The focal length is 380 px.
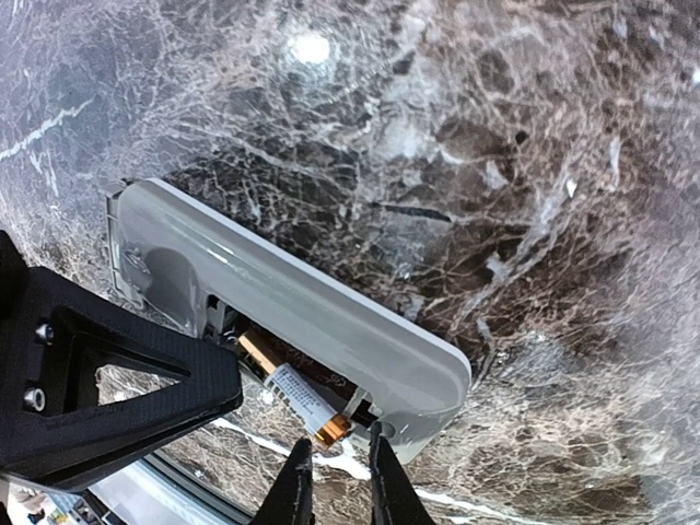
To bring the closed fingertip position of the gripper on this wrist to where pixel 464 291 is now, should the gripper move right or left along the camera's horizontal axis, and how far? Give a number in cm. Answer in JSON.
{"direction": "right", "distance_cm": 3.3}

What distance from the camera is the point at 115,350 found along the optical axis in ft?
0.37

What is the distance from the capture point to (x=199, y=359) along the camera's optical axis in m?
0.11

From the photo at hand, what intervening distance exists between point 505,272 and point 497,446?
0.07 metres

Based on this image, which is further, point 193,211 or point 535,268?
point 193,211

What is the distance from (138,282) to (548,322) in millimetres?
131

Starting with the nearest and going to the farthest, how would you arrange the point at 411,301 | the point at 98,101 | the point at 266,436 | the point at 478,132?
the point at 478,132, the point at 411,301, the point at 98,101, the point at 266,436

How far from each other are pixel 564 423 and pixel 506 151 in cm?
8.7

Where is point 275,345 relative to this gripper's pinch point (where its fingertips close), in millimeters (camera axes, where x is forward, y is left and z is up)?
(18, 20, 27)

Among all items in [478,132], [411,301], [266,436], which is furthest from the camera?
[266,436]

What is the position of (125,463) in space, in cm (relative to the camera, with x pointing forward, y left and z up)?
(9.9, 7.2, -6.7)

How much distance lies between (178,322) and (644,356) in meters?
0.15

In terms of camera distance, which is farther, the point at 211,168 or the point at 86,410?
the point at 211,168

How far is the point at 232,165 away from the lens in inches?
4.40

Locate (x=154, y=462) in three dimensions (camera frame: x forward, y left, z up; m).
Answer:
(0.254, 0.153, -0.165)

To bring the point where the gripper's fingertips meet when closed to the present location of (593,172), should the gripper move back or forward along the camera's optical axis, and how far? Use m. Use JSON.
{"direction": "back", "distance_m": 0.022}

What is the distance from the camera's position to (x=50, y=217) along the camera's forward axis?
18.1cm

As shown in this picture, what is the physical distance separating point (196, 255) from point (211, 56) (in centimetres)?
6.2

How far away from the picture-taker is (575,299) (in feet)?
0.28

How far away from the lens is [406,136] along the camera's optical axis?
0.288 ft

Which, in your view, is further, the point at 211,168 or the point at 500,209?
the point at 211,168

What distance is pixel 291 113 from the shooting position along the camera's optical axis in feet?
0.32

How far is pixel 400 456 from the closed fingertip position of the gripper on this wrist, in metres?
0.02

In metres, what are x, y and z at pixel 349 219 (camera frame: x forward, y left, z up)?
(0.103, -0.003, 0.012)

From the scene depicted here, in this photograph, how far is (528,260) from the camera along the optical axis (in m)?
0.09

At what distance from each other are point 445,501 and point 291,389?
9.2cm

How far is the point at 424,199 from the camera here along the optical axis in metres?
0.09
